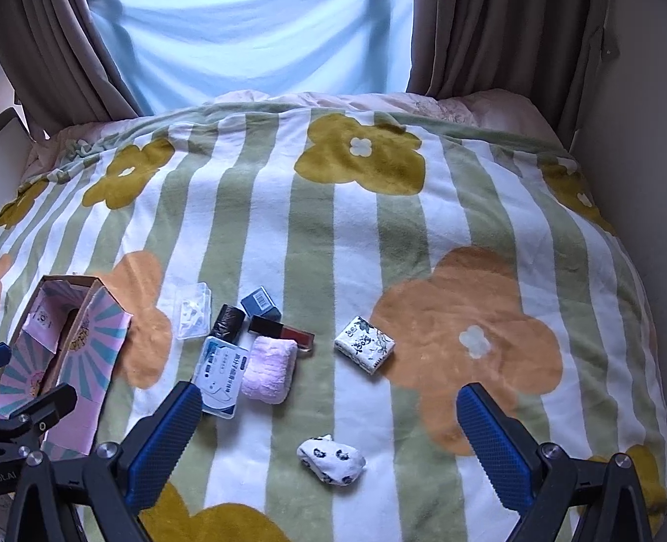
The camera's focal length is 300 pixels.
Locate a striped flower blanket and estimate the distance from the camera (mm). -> x=376, y=220, 448 millimetres
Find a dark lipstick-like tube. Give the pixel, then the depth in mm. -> x=280, y=331, 364 millimetres
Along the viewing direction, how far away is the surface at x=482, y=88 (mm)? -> 711 millimetres
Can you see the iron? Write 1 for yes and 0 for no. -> 0
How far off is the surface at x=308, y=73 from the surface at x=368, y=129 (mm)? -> 521 millimetres
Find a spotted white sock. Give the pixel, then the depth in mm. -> x=331, y=461, 255 millimetres
